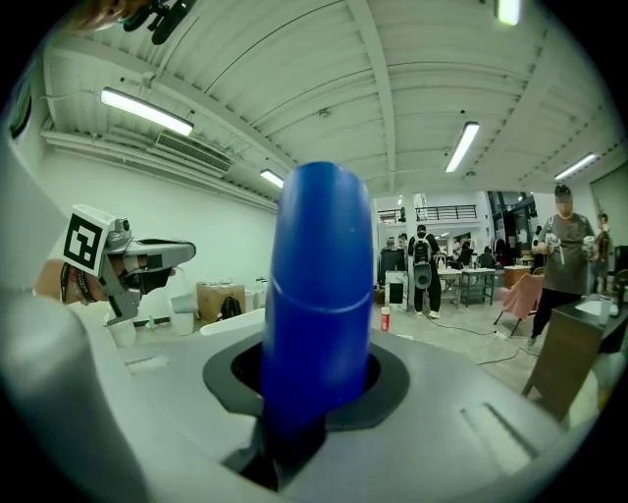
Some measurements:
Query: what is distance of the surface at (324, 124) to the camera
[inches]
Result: about 63 in
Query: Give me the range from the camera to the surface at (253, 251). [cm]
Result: about 352 cm
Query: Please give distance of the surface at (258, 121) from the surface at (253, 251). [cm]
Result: about 276 cm
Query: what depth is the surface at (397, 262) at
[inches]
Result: about 127 in
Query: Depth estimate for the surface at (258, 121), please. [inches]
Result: about 58 in
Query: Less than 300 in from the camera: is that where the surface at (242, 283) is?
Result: yep
